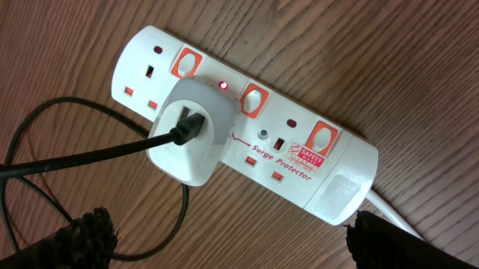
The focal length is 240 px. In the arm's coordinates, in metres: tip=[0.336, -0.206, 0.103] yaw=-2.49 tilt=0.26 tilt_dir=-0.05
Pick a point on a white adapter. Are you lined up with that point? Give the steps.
White adapter: at (197, 161)
Spot straight below the gripper: (261, 151)
Offset right in the picture ≈ -0.037 m
Offset up in the picture ≈ 0.001 m
Picture right, in the arm's axes = (cos(yaw), sin(yaw)) = (cos(-2.49), sin(-2.49)) = (-0.795, -0.606)
Picture up, in the arm's axes = (-sin(yaw), cos(yaw)) = (0.606, -0.795)
Move = offset right × picture right + offset up × picture up = -0.037 × (-0.795, -0.606) + 0.001 × (0.606, -0.795) = (0.030, 0.022) m
New position = tip + move = (0.336, -0.206) + (0.030, 0.022) = (0.366, -0.184) m
Distance to move = √(0.030² + 0.022²) = 0.037 m
Lined up (within 0.02 m)? 0.037 ≥ 0.02, so no
